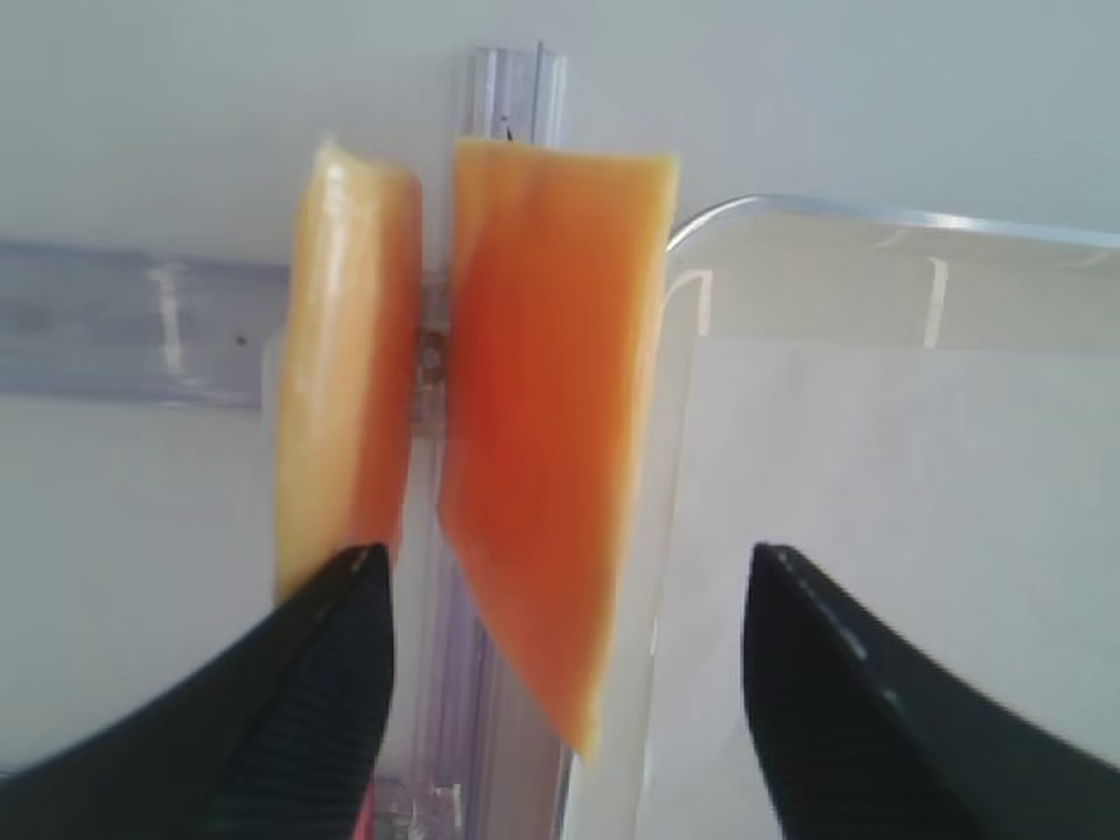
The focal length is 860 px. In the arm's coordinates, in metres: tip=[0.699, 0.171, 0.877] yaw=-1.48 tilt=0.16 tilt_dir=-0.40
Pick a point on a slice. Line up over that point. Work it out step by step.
Slice: pixel (562, 235)
Where the gripper would land: (564, 556)
Gap right in the image ≈ 0.000 m
Gap up in the image ≈ 0.047 m
Image right, in the arm's axes = (cos(yaw), sin(yaw)) = (cos(-1.48), sin(-1.48)) = (0.091, -0.996)
Image up, in the arm's axes = (-sin(yaw), cos(yaw)) = (0.996, 0.091)
Move = gap right × image right + gap up × image up = 0.000 × (0.091, -0.996) + 0.047 × (0.996, 0.091) = (0.047, 0.004) m
New position = tip + move = (0.699, 0.171) + (0.047, 0.004) = (0.746, 0.175) m
Distance to move = √(0.047² + 0.004²) = 0.047 m
Lined up already (within 0.02 m)? 0.047 ≥ 0.02, so no
